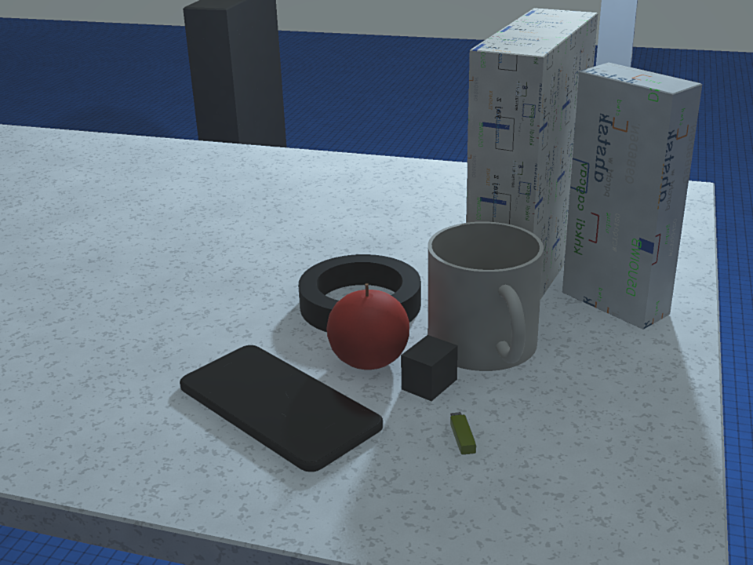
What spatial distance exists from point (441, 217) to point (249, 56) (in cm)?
178.9

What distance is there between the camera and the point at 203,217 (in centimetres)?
102.0

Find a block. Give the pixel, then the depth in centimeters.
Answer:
(429,367), 69.4 centimeters

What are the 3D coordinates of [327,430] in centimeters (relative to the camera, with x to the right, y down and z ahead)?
(-3.5, 10.4, 66.5)

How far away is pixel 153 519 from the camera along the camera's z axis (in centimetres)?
60.1

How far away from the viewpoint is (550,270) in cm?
85.2

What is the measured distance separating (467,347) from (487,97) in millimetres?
196

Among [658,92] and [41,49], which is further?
[41,49]

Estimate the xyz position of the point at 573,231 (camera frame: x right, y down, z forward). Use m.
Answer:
(0.171, -0.044, 0.815)

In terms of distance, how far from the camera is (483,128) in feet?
2.472

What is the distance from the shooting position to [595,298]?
82.1 cm

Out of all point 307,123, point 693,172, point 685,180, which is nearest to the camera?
point 685,180

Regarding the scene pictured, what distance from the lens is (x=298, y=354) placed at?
770 mm

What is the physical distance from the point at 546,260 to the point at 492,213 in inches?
3.19

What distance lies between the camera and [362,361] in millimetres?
721

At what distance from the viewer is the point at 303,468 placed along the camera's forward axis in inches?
25.02

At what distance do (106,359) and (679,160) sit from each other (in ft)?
1.591

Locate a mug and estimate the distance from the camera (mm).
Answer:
[485,295], 710 mm

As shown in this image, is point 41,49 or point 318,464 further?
point 41,49
